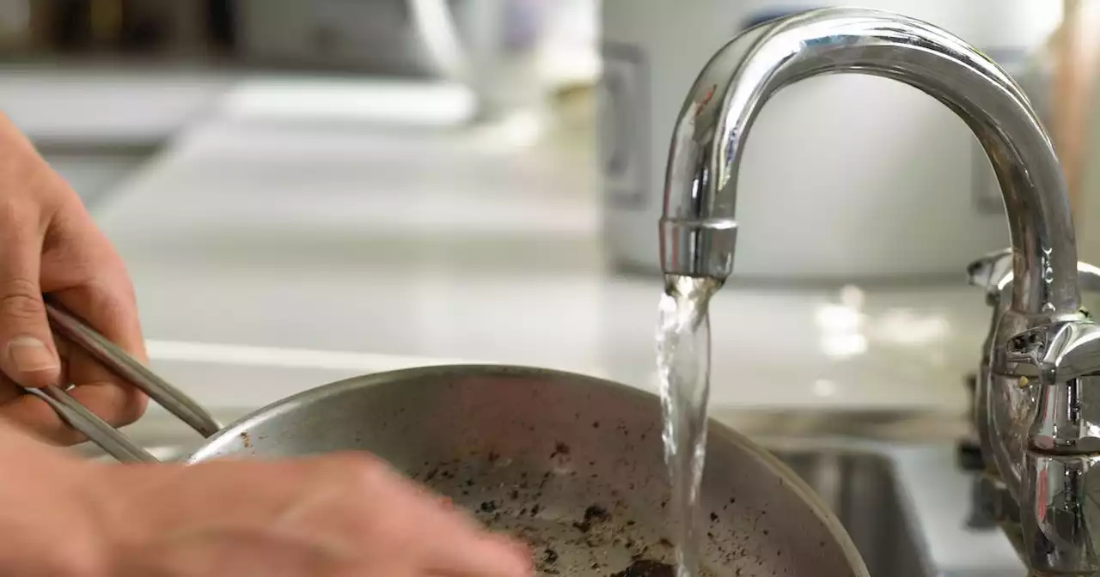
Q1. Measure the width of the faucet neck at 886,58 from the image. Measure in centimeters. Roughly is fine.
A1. Just about 14 centimeters.

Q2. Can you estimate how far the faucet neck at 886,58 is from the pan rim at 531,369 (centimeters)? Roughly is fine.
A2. Estimated: 22 centimeters.

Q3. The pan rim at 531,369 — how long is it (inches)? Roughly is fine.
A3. Approximately 11 inches.

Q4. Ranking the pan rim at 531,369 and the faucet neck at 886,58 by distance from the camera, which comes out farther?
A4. That's the pan rim.

